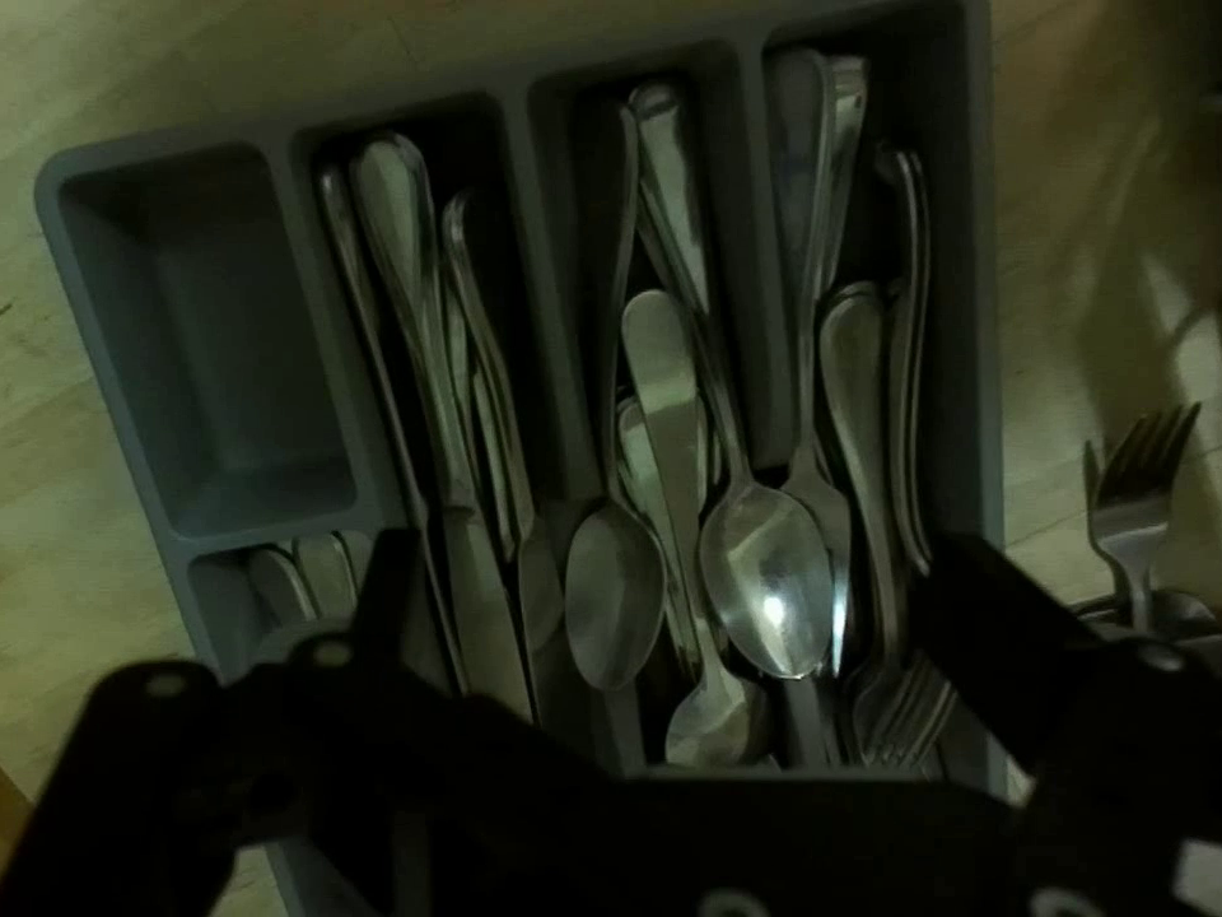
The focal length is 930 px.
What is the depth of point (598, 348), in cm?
29.7
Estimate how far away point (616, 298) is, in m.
0.289
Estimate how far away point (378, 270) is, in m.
0.285
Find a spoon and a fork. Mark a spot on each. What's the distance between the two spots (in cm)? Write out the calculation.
Spoon: pixel (709, 727), depth ≈ 33.6 cm
Fork: pixel (1128, 517), depth ≈ 32.6 cm
Difference in the image plane ≈ 16.2 cm
Depth difference = 33.6 - 32.6 = 1.0 cm
Distance = √(difference in the image plane² + depth difference²) = √(16.2² + 1.0²) = 16.2 cm
